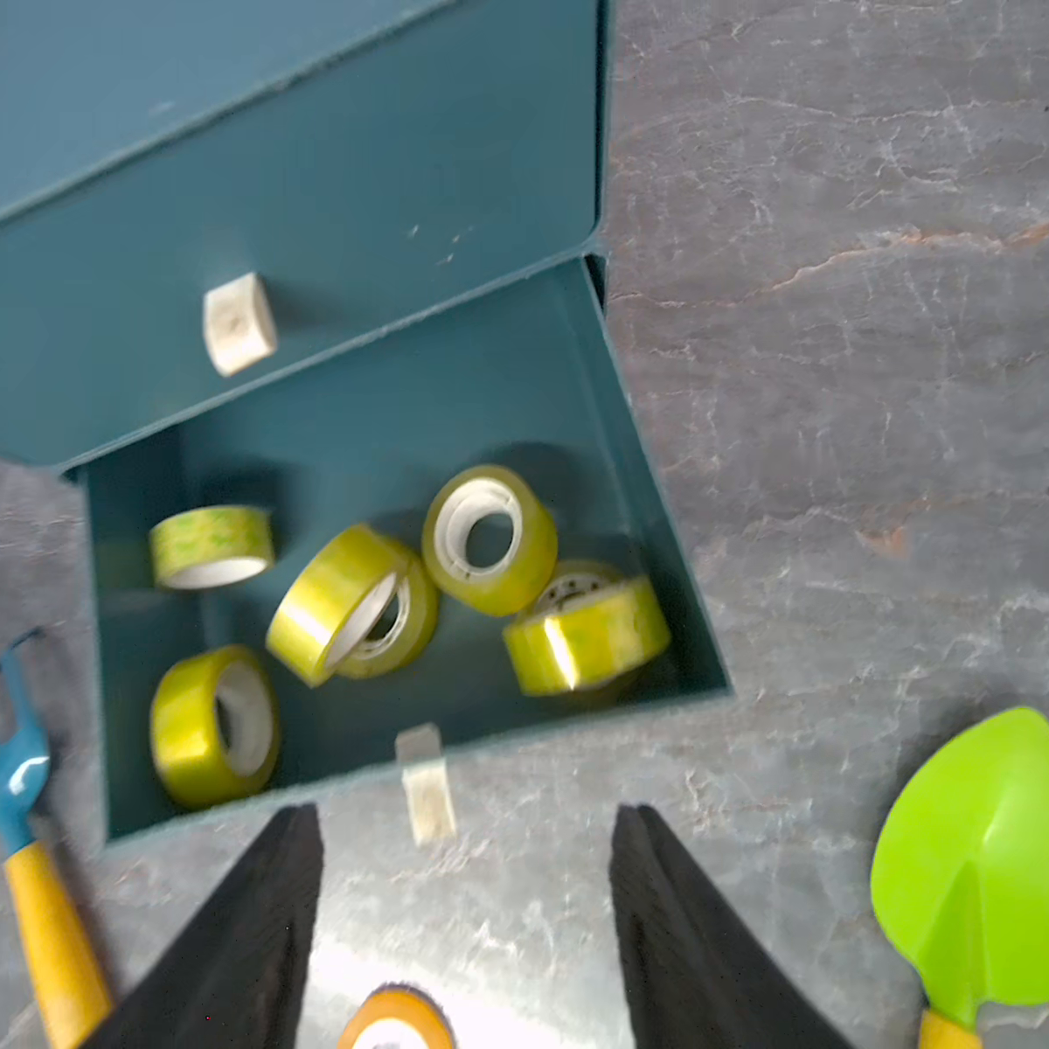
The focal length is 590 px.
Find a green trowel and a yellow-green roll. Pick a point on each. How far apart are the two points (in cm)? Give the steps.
Green trowel: at (983, 879), depth ≈ 22.8 cm
Yellow-green roll: at (213, 767), depth ≈ 19.2 cm
Gap in the image plane ≈ 28.9 cm
Depth gap = 22.8 - 19.2 = 3.6 cm
Straight-line distance = sqrt(gap in the image plane^2 + depth gap^2) = sqrt(28.9^2 + 3.6^2) = 29.1 cm
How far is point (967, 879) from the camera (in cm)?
22.9
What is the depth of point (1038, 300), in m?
0.28
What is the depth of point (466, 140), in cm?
12.3
